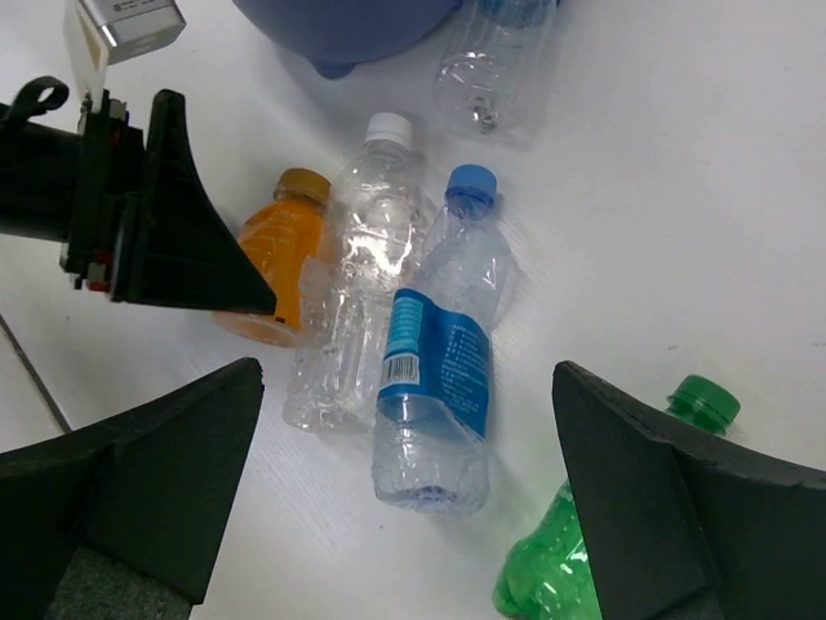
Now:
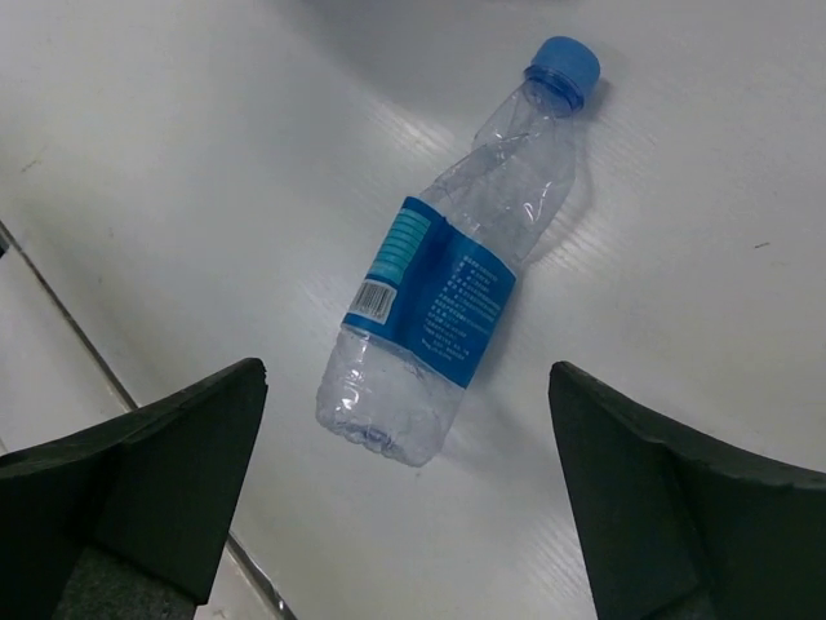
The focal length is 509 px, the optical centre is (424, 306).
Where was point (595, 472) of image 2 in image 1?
on the gripper
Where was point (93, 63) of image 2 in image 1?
hidden
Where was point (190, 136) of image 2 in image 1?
hidden
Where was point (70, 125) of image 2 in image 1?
hidden
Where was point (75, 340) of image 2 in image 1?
[25, 373]
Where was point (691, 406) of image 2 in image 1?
hidden
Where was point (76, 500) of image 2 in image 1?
on the gripper
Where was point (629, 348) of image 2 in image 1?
hidden
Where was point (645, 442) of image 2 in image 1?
on the gripper
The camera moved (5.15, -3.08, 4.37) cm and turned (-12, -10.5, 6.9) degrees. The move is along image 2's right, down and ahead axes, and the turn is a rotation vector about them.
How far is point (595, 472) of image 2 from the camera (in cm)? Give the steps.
Match in image 1: it moves with the camera, so can't triangulate
Estimated depth ≈ 10.8 cm
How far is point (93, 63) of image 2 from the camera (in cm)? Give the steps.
Match in image 1: hidden, so can't triangulate
Estimated depth ≈ 40.6 cm
